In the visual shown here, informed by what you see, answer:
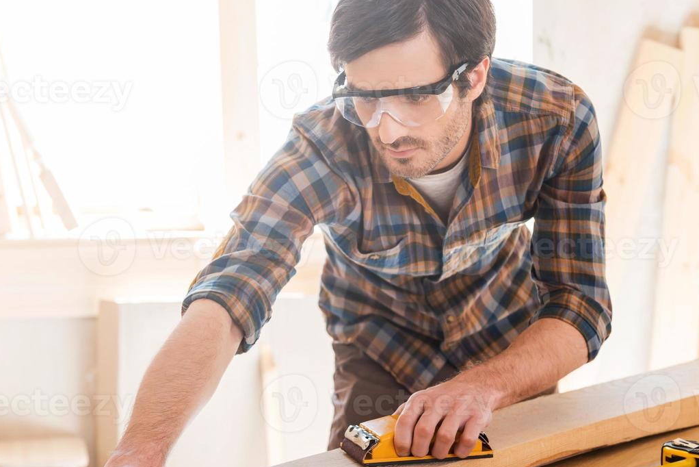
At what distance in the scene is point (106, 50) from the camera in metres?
3.43

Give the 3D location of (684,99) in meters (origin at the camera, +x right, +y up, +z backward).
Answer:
(1.31, 0.52, -3.30)

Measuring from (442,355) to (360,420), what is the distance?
0.27m

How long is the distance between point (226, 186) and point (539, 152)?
1820 mm

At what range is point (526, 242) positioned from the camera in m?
2.15

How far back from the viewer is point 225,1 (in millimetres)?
3295

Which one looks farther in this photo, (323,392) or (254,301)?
(323,392)

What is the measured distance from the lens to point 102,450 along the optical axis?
3.22 meters

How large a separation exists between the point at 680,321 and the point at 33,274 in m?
2.56

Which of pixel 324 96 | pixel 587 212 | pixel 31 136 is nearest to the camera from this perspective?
pixel 587 212

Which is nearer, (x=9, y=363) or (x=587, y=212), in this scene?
(x=587, y=212)

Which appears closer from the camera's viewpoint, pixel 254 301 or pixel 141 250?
pixel 254 301

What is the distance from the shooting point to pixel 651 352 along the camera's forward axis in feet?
11.1

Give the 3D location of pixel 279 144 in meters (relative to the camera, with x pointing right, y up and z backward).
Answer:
(-0.30, 0.38, -3.57)

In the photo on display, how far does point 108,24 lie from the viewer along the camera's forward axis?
343 cm

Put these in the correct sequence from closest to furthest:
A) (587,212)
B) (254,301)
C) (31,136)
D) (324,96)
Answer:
(254,301) < (587,212) < (31,136) < (324,96)

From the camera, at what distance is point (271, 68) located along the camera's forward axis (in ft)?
11.3

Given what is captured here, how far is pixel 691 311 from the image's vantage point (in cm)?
337

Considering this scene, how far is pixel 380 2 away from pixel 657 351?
7.62 ft

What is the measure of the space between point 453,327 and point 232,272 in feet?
2.11

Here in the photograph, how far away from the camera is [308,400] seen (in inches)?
129

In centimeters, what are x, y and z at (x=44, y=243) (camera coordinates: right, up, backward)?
(-115, -4, -312)

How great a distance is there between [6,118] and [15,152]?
13 centimetres
